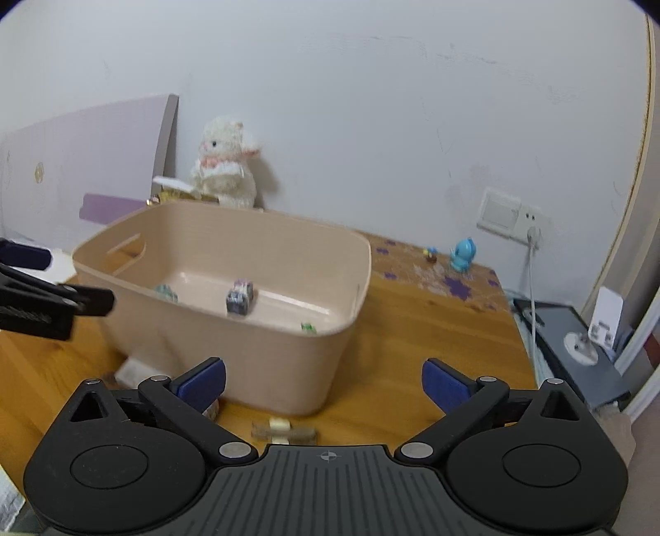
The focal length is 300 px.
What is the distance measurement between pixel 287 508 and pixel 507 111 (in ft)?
2.323

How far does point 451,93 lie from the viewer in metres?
0.498

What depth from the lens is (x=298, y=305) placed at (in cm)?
41.0

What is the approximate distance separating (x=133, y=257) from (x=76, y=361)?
0.256 meters

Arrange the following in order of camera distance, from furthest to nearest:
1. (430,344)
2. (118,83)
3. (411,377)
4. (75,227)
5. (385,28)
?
1. (75,227)
2. (118,83)
3. (385,28)
4. (430,344)
5. (411,377)

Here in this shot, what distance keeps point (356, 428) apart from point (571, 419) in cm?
23.2

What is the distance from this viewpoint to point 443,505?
0.134 ft

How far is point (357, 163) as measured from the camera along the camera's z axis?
24.63 inches

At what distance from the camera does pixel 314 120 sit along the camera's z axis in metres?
0.599

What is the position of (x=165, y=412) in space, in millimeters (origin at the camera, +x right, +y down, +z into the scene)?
(-42, 32, 68)

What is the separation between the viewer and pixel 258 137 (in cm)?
64.6

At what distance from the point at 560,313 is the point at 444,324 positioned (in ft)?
1.344

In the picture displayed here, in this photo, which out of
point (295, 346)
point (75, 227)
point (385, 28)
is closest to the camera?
point (295, 346)

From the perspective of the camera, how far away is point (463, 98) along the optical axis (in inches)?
19.57

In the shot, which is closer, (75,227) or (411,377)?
(411,377)

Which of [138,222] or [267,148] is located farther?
[267,148]

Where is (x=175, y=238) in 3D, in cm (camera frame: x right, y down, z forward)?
(-21.9, -7.5, 40.1)

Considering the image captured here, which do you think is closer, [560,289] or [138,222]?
[138,222]

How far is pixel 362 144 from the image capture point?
60.3cm

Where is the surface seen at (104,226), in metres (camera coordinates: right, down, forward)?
(-0.683, -0.196, 0.748)

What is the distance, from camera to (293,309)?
403 millimetres

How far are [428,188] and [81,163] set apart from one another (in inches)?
40.92

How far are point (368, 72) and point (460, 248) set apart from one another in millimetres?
417
